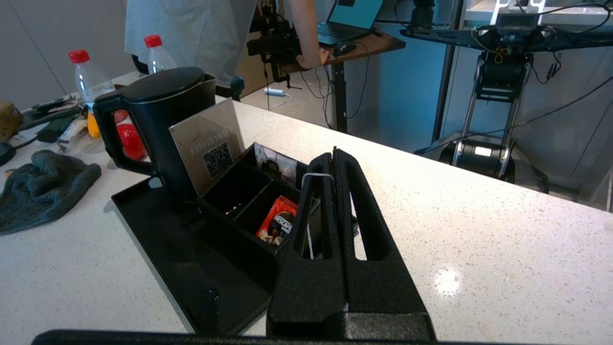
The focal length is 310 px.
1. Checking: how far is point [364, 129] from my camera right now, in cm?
186.2cm.
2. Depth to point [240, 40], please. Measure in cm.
113.3cm.
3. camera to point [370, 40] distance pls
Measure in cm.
125.5cm.
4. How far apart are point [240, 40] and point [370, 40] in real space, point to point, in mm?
522mm.
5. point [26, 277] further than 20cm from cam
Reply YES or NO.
YES.
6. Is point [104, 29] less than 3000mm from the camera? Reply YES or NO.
YES.
